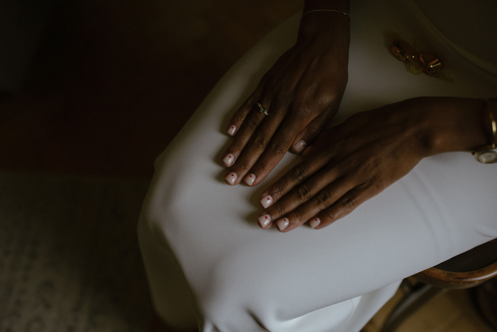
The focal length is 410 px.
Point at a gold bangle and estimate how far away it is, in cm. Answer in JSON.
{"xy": [339, 11], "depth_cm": 44.8}
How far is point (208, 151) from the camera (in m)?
0.411
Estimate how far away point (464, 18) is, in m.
0.399
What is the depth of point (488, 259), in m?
0.425
